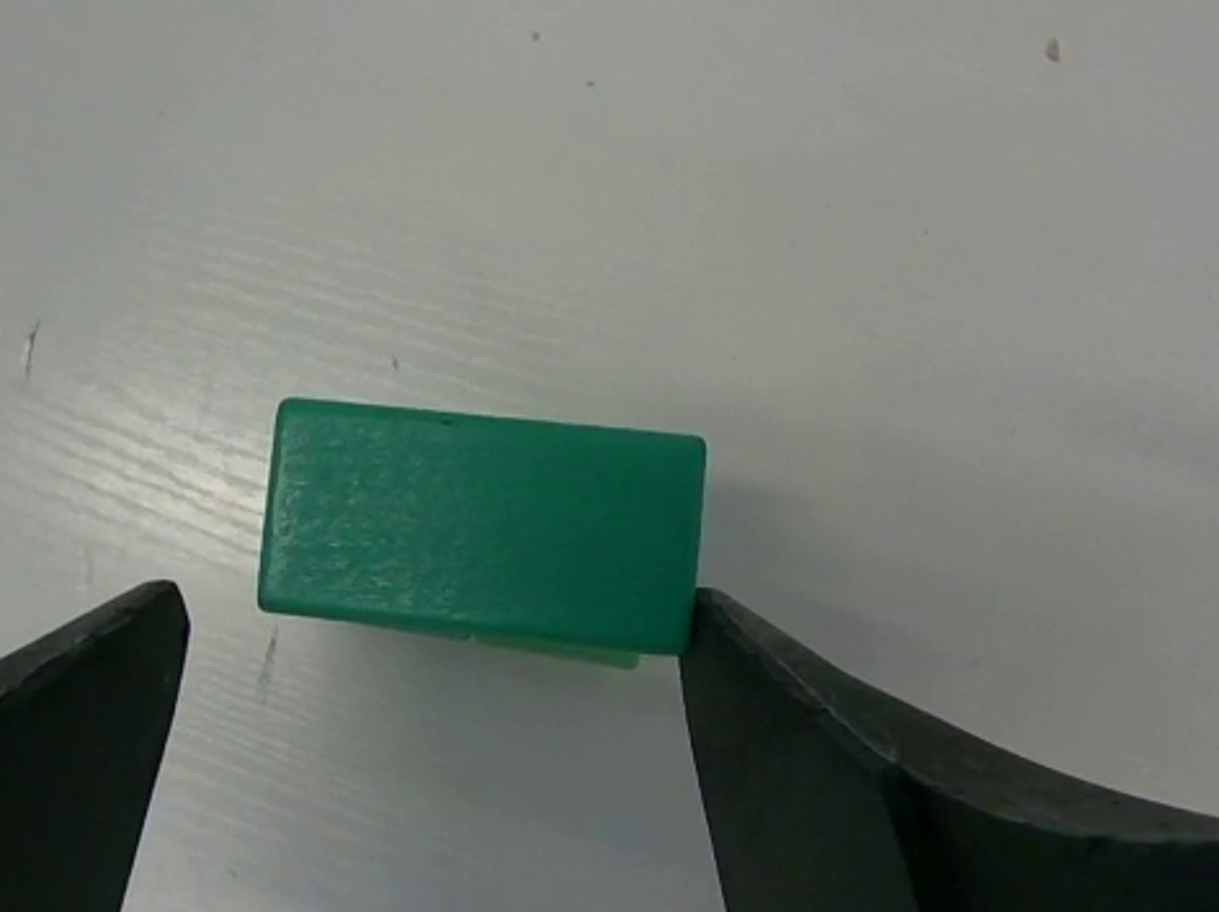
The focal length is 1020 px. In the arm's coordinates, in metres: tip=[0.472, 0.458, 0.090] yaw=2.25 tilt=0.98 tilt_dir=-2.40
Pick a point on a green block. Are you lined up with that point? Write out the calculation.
Green block: pixel (483, 516)
Going straight down, the gripper lands at: (426, 611)
Error right in the image ≈ 0.010 m
Error up in the image ≈ 0.014 m
Image right, in the arm's axes = (cos(yaw), sin(yaw)) = (cos(2.25), sin(2.25)) = (-0.628, 0.778)
Image up, in the arm's axes = (-sin(yaw), cos(yaw)) = (-0.778, -0.628)
Move = error right × image right + error up × image up = 0.010 × (-0.628, 0.778) + 0.014 × (-0.778, -0.628) = (-0.017, -0.001) m
New position = tip + move = (0.472, 0.458) + (-0.017, -0.001) = (0.455, 0.457) m
Length of the move = √((-0.017)² + (-0.001)²) = 0.017 m
Lined up (within 0.02 m)? 0.017 < 0.02, so yes
